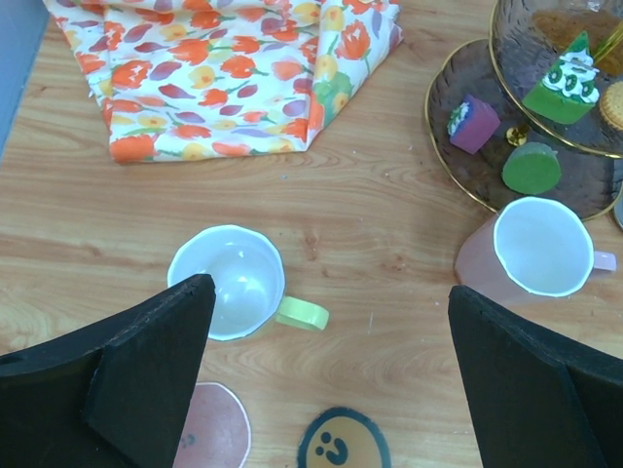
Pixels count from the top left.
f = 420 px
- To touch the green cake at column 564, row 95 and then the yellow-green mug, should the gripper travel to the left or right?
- Left.
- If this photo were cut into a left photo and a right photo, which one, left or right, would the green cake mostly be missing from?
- Left.
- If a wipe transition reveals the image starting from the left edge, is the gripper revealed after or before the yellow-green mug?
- After.
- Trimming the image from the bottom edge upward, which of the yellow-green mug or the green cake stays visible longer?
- The green cake.
